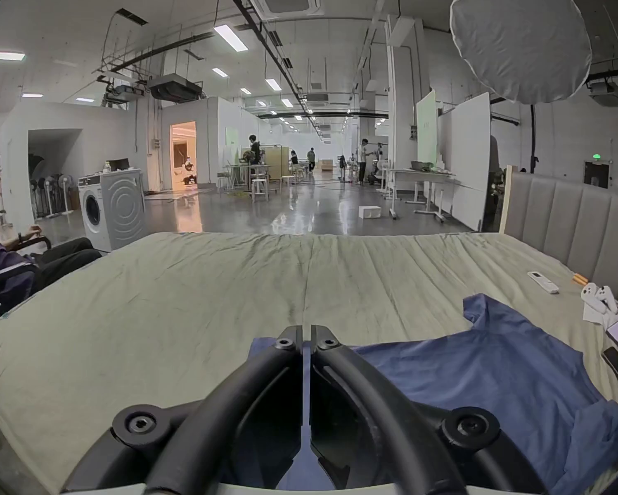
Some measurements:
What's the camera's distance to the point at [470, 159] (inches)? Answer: I'd estimate 99.5 inches.
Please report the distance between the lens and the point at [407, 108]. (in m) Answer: Somewhere near 4.919 metres.
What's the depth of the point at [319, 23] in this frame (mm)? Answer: Close to 4396 millimetres.
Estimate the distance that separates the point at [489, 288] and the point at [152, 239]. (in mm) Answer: It's about 1407 millimetres.
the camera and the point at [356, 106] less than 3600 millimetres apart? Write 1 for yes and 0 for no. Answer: 0
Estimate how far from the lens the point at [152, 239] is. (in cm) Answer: Estimated at 101.4 centimetres.
